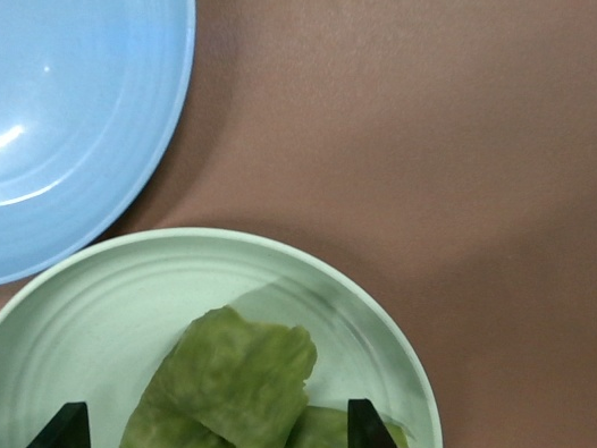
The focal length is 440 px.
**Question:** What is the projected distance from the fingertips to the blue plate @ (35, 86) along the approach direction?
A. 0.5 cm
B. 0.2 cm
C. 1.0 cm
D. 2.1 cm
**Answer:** D

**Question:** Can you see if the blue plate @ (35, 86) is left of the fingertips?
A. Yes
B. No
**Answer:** A

